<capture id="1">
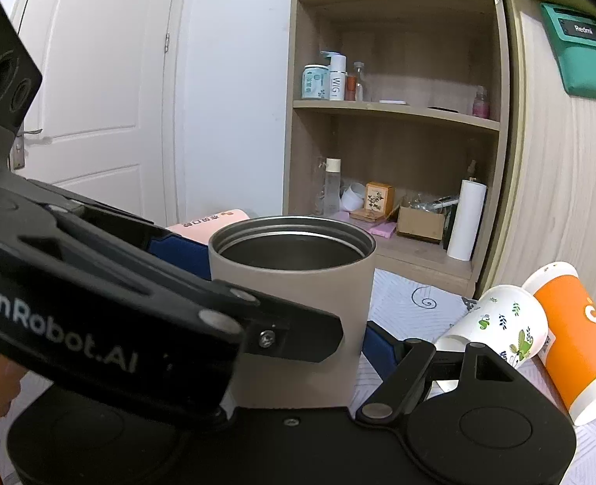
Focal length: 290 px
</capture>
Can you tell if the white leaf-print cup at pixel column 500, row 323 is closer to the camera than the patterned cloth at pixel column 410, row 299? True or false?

True.

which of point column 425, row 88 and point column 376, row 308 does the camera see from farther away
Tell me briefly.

Point column 425, row 88 is further.

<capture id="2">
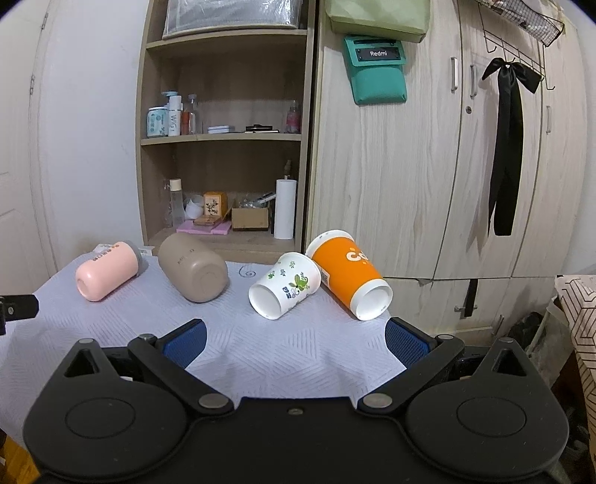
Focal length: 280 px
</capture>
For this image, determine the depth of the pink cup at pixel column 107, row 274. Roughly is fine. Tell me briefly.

Looks like 34 cm.

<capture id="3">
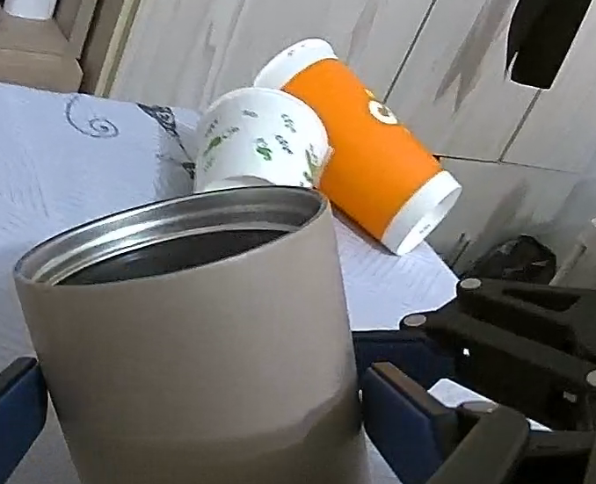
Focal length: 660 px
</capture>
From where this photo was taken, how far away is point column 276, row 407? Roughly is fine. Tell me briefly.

Approximately 12 cm.

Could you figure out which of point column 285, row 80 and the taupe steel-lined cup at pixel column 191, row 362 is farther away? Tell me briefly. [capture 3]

Point column 285, row 80 is farther.

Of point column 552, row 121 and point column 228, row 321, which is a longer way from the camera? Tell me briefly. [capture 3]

Farther: point column 552, row 121

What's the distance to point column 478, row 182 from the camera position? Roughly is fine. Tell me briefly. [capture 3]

It's 116 cm away.

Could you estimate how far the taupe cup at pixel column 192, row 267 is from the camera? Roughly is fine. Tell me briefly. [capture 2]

Around 34 cm.

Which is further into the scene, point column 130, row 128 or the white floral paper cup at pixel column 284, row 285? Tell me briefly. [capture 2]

Point column 130, row 128 lies farther out.

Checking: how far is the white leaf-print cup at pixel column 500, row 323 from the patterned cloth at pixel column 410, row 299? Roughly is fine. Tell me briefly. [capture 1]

The distance is about 13 cm.

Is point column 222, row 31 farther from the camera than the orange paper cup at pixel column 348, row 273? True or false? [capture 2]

True.

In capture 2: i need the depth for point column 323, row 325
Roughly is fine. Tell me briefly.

It's about 34 cm away.

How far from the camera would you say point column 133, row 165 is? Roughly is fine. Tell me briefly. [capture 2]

I'd say 99 cm.

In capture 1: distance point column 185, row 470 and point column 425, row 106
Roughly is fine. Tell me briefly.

Close to 89 cm.

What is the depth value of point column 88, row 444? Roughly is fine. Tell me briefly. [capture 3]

Approximately 13 cm.

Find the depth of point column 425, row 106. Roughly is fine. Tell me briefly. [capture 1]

I'd estimate 71 cm.

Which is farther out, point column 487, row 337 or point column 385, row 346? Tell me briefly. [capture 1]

Point column 487, row 337 is farther.

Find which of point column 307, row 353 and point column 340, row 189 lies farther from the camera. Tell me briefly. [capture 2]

Point column 340, row 189.

